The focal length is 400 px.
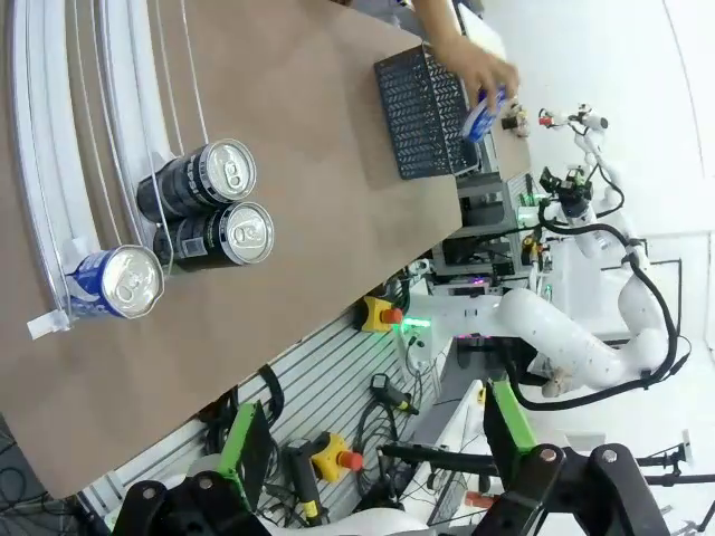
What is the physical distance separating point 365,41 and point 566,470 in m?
0.919

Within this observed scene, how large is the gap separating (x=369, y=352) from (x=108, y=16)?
0.882 metres

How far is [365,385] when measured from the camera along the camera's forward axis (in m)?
0.981

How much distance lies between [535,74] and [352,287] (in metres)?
3.915

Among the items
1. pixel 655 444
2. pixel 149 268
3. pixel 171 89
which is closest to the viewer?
pixel 149 268

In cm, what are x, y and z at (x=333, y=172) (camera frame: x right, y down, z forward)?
(-5.5, -20.1, 68.0)

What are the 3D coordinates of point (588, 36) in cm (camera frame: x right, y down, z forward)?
(219.1, -247.9, 299.4)

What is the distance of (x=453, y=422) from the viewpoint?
1.175 m

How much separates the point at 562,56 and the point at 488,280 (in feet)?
8.192

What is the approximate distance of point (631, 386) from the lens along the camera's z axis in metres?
0.776

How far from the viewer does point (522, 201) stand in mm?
2859

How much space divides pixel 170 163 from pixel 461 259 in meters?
2.872

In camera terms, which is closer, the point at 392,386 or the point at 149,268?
the point at 149,268

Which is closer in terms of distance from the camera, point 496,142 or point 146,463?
point 146,463

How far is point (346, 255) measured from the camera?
0.708m

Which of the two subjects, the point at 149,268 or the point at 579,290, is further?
the point at 579,290

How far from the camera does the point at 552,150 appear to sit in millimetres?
3568

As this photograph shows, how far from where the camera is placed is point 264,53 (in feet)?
1.773

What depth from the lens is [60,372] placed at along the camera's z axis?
307 mm

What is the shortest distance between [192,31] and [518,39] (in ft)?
13.511

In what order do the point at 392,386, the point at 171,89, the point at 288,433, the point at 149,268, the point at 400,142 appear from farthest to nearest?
the point at 392,386 → the point at 400,142 → the point at 288,433 → the point at 171,89 → the point at 149,268

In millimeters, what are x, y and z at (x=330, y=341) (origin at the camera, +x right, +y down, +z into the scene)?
(-77, 115, 874)

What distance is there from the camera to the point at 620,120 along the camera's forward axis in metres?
3.144
